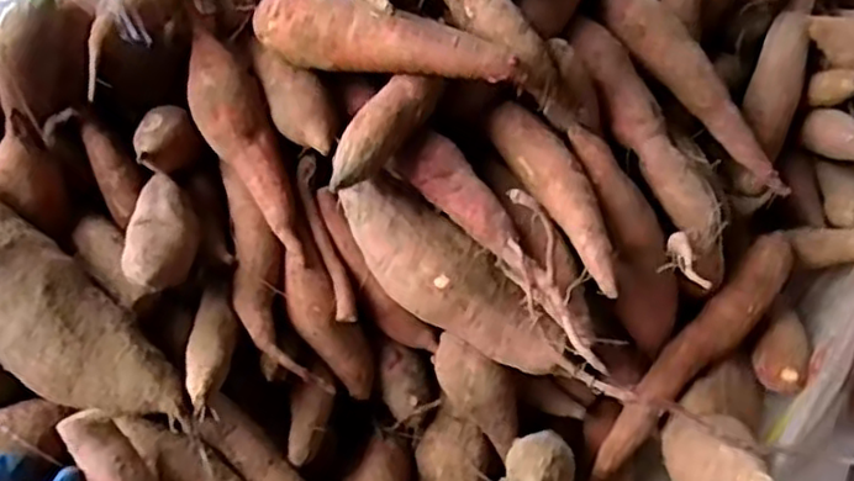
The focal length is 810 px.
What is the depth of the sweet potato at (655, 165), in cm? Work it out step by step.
Edge pixels: (583, 17), (714, 287)
Actual span ≈ 17.1 cm
Span in the image = √((714 - 583)² + (287 - 17)²) = 300 px
Depth = focal length · actual span / span in the image = 810 · 17.1 / 300 = 46.2 cm
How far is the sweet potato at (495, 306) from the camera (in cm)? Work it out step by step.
Edge pixels: (354, 185), (618, 399)
Actual span ≈ 17.3 cm
Span in the image = √((618 - 354)² + (399 - 185)²) = 340 px
Depth = focal length · actual span / span in the image = 810 · 17.3 / 340 = 41.2 cm
